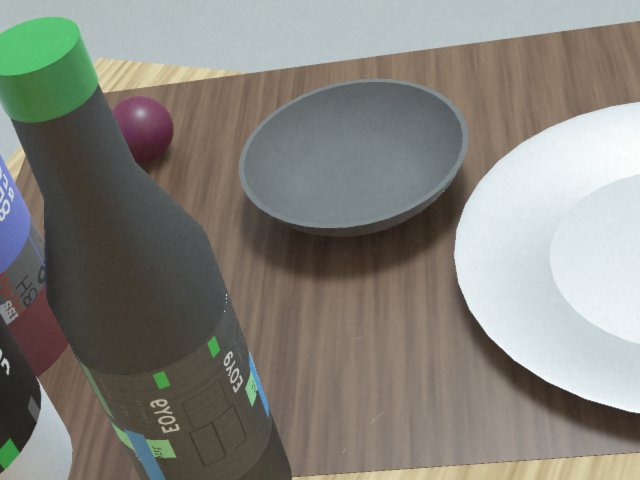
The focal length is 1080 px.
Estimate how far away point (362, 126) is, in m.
0.625
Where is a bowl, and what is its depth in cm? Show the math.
Location: (354, 156)
Edge pixels: (242, 186), (467, 130)
Span in pixels = √((467 − 242)² + (186 − 130)²) = 232 px
True span ≈ 12.2 cm
Depth = focal length × true span ÷ span in pixels = 1080 × 12.2 ÷ 232 = 56.8 cm
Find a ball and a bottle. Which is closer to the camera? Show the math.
Ball: at (144, 127), depth ≈ 63.0 cm
Bottle: at (133, 277), depth ≈ 35.3 cm
Compare the depths: 35.3 < 63.0
Closer: bottle
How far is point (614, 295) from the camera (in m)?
0.505
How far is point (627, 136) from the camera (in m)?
0.573
